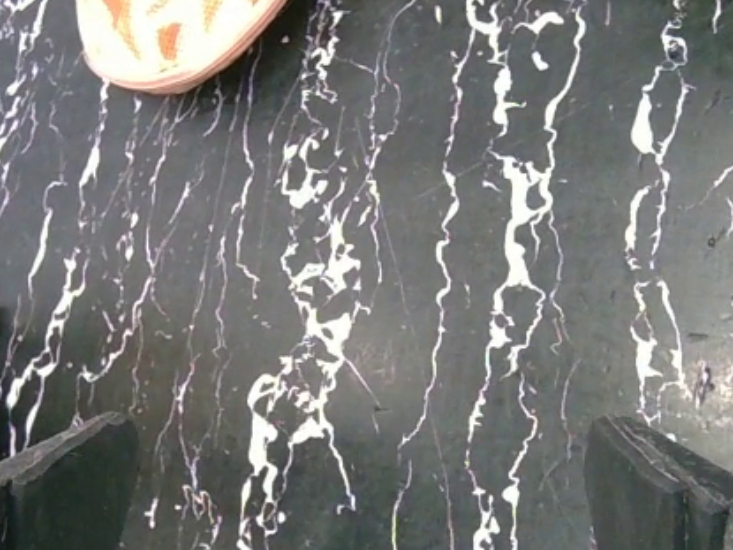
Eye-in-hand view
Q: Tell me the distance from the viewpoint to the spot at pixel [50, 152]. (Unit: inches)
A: It's 22 inches away.
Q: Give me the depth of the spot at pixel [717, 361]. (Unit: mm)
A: Close to 285 millimeters.
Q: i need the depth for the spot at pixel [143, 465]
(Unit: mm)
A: Depth: 434 millimeters.
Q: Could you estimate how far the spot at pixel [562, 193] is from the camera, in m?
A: I'd say 0.34 meters.
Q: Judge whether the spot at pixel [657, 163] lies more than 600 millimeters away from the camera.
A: no
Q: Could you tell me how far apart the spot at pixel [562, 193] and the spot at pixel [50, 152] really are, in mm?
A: That's roughly 389 millimeters.
